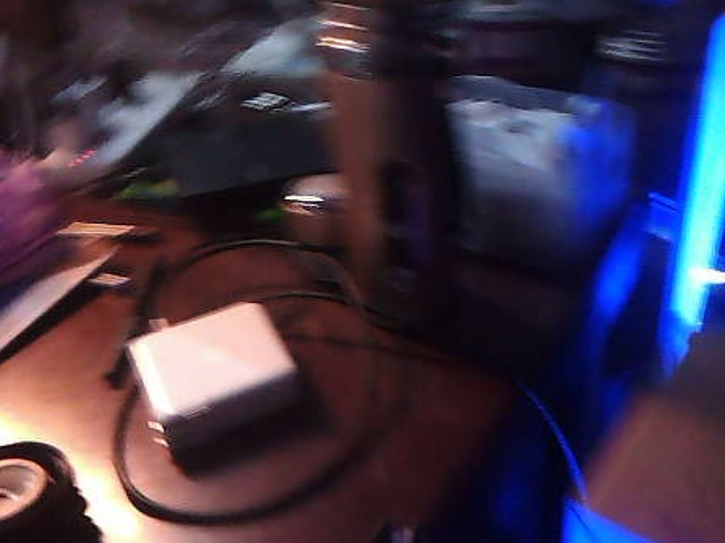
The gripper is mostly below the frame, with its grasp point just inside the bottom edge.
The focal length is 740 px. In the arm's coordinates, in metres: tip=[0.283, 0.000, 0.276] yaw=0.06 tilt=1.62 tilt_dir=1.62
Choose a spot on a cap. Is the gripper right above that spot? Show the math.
Cap: at (5, 501)
Where the gripper would land: below the picture
Offset right in the picture ≈ -0.215 m
Offset up in the picture ≈ 0.177 m
Picture right, in the arm's axes = (cos(yaw), sin(yaw)) = (cos(0.06), sin(0.06)) = (0.998, 0.060)
Picture up, in the arm's axes = (-sin(yaw), cos(yaw)) = (-0.060, 0.998)
Move = offset right * picture right + offset up * picture up = -0.215 * (0.998, 0.060) + 0.177 * (-0.060, 0.998) = (-0.225, 0.164) m
Goal = tip + move = (0.283, 0.000) + (-0.225, 0.164) = (0.058, 0.164) m
Length of the move = sqrt((-0.225)^2 + 0.164^2) = 0.278 m
Lined up (within 0.02 m)? 0.278 >= 0.02, so no
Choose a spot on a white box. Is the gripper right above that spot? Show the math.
White box: at (213, 375)
Where the gripper would land: below the picture
Offset right in the picture ≈ -0.149 m
Offset up in the picture ≈ 0.273 m
Picture right, in the arm's axes = (cos(yaw), sin(yaw)) = (cos(0.06), sin(0.06)) = (0.998, 0.060)
Picture up, in the arm's axes = (-sin(yaw), cos(yaw)) = (-0.060, 0.998)
Move = offset right * picture right + offset up * picture up = -0.149 * (0.998, 0.060) + 0.273 * (-0.060, 0.998) = (-0.165, 0.264) m
Goal = tip + move = (0.283, 0.000) + (-0.165, 0.264) = (0.118, 0.264) m
Length of the move = sqrt((-0.165)^2 + 0.264^2) = 0.311 m
Lined up (within 0.02 m)? 0.311 >= 0.02, so no
